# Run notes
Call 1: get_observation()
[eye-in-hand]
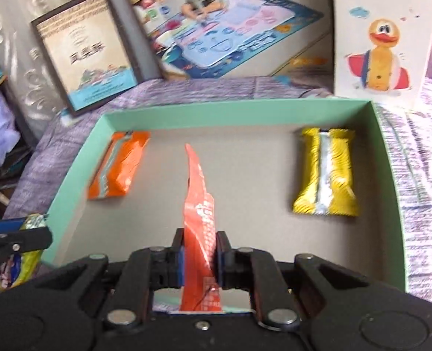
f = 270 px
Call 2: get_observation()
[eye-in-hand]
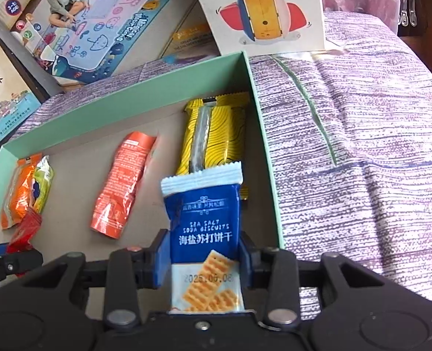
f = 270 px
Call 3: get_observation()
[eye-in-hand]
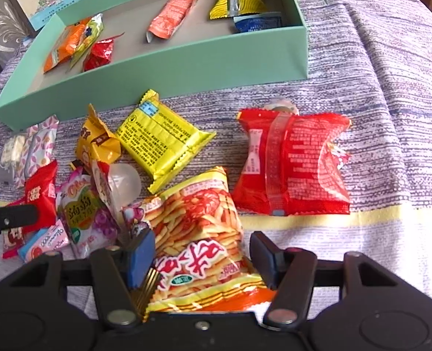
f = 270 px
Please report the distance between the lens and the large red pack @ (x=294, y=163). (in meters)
0.159 meters.
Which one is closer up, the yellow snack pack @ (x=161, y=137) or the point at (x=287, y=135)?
The point at (x=287, y=135).
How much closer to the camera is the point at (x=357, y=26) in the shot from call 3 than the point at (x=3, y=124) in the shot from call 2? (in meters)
0.187 meters.
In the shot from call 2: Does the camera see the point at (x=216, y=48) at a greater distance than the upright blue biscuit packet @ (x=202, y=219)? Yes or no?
Yes.
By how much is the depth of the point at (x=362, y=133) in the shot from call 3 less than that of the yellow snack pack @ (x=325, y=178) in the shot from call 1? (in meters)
0.088 meters.
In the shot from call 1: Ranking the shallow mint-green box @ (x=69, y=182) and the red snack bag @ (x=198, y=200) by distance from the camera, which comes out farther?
The shallow mint-green box.
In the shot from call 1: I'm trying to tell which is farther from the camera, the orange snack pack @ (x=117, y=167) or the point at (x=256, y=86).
The point at (x=256, y=86).
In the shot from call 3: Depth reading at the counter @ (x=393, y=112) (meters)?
0.189 meters.
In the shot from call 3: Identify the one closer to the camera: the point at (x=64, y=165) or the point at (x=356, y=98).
The point at (x=356, y=98).
